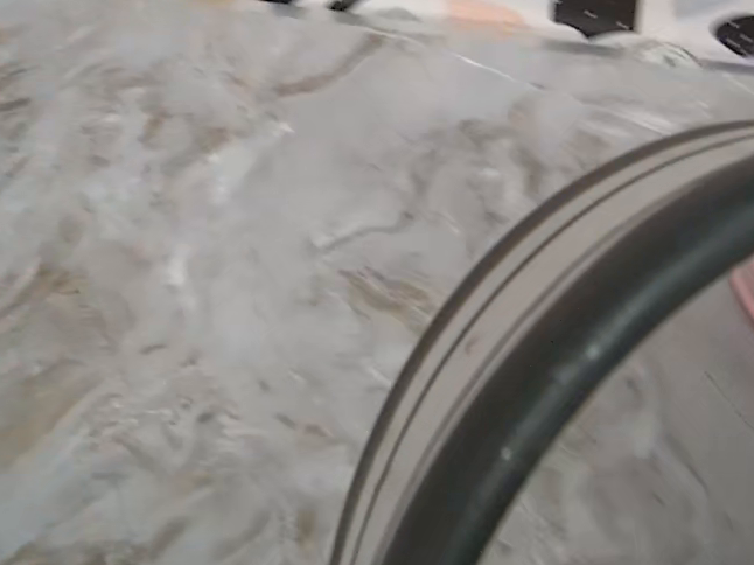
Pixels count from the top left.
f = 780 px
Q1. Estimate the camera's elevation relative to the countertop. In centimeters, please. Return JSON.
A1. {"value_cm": 29.9}

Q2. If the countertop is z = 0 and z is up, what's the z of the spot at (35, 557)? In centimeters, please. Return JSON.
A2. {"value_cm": 0.0}

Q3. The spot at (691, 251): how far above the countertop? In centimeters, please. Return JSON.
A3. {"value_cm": 24.7}

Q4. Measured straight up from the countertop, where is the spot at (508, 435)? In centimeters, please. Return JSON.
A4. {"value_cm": 23.8}

